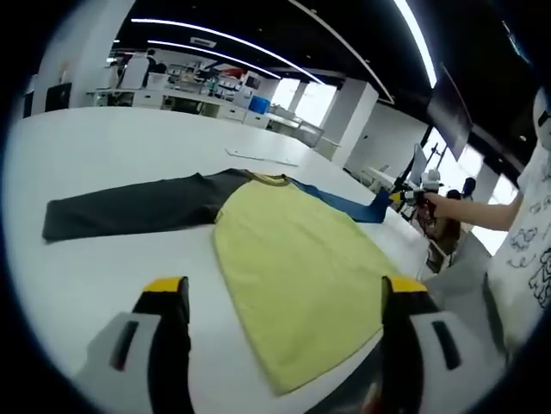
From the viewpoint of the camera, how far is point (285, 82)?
6.156m

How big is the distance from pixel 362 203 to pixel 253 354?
2.111 ft

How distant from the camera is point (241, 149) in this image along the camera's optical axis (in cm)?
62.0

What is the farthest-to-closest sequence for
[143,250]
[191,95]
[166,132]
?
[191,95] > [166,132] > [143,250]

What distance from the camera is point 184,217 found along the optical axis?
0.237 m

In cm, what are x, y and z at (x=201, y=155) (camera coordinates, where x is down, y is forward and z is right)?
(-12.5, 44.8, -22.5)

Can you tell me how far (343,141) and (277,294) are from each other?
473.6cm

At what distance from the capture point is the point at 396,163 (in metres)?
4.196

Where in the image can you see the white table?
[103,147]

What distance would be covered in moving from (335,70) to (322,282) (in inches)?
218.63

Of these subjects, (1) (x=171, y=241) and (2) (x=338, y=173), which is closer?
(1) (x=171, y=241)

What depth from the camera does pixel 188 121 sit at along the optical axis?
71.3 centimetres

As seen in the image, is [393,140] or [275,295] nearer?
[275,295]

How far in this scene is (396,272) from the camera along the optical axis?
337 mm

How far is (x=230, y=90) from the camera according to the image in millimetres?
5175

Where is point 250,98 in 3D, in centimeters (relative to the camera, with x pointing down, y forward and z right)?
(-171.9, 266.7, -54.5)

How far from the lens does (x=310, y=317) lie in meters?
0.184

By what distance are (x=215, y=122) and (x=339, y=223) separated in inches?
33.39
